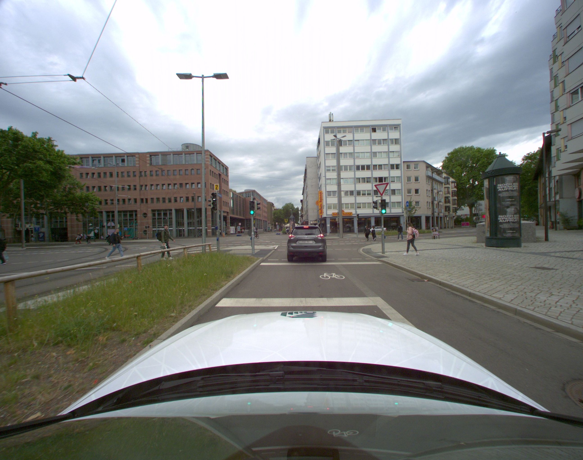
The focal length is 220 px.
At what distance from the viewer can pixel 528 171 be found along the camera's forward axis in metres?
63.5

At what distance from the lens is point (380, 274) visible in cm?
713

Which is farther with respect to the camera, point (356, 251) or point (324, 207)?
point (324, 207)

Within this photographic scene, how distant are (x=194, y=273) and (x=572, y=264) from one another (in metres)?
12.2

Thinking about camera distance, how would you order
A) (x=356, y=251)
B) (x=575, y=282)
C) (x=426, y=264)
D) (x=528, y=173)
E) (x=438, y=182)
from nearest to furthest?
(x=575, y=282)
(x=426, y=264)
(x=356, y=251)
(x=438, y=182)
(x=528, y=173)

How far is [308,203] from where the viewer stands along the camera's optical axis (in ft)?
207

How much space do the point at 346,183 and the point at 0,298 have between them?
49.6m

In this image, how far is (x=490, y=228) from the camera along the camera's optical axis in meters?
12.8

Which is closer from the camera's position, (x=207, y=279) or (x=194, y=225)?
(x=207, y=279)

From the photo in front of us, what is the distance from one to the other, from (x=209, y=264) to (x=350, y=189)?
150ft

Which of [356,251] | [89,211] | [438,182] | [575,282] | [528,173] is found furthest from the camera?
[528,173]

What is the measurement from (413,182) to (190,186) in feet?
167

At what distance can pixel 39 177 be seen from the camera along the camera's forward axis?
27.6 meters

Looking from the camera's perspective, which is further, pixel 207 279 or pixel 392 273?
pixel 392 273

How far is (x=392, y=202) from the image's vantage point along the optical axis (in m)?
48.7

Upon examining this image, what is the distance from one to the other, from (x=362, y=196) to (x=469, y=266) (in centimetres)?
4293

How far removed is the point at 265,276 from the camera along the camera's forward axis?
692cm

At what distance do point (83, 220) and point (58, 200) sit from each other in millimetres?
14661

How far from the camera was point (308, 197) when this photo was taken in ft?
207

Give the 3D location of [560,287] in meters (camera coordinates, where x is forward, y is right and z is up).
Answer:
(4.84, 5.89, -1.29)

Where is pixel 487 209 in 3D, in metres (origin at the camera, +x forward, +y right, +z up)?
(12.96, 11.37, 1.13)

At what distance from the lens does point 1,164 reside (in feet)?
85.4

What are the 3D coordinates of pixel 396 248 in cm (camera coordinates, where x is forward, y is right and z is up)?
(1439, 664, -132)
